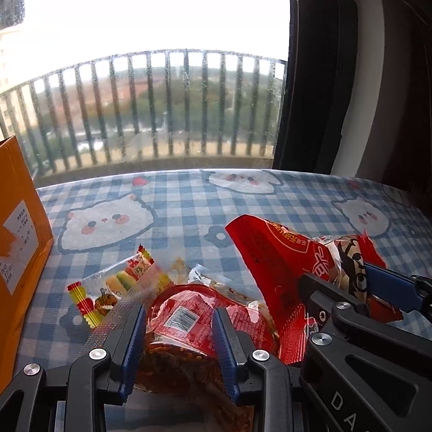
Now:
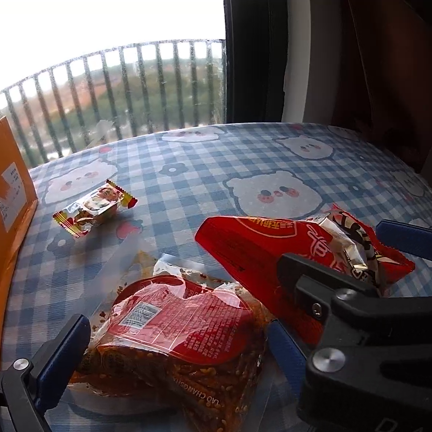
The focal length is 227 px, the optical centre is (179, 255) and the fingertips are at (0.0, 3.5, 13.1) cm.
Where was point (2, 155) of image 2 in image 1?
[7, 194]
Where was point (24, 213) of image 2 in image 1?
[34, 261]
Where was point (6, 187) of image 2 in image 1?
[9, 240]
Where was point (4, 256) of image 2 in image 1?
[7, 327]
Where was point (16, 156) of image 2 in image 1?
[26, 190]
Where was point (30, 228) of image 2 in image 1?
[40, 283]
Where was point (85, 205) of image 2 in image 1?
[110, 285]
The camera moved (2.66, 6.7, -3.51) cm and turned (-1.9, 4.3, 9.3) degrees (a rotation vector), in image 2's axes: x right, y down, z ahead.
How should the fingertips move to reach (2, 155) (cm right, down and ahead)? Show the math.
In image 1: (7, 194)
Lens distortion: too large to triangulate
Depth ≈ 14.6 cm
Right of the camera ≈ -16.4 cm
Down from the camera ≈ -9.2 cm
From the fingertips = (right, down, depth) - fingertips = (-16.4, -9.2, 14.6) - (0.0, 3.5, 13.1) = (-16.4, -12.7, 1.5) cm
If I closed now, would that point be between the fingertips? no
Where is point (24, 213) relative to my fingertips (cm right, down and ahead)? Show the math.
In image 1: (34, 261)
Lens distortion: too large to triangulate
Depth ≈ 19.8 cm
Right of the camera ≈ -16.6 cm
Down from the camera ≈ -4.5 cm
From the fingertips = (right, down, depth) - fingertips = (-16.6, -4.5, 19.8) - (0.0, 3.5, 13.1) = (-16.6, -8.0, 6.7) cm
If I closed now, would that point be between the fingertips? no
